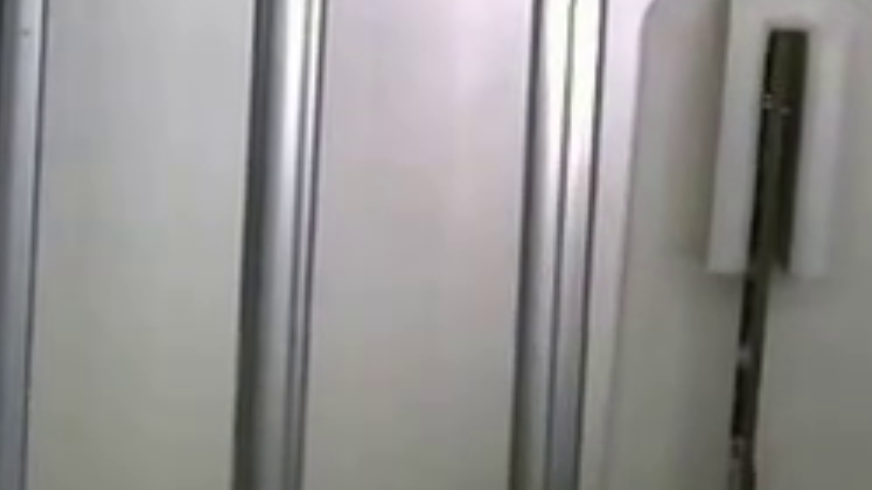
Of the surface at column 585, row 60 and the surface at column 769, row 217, the surface at column 585, row 60 is lower.
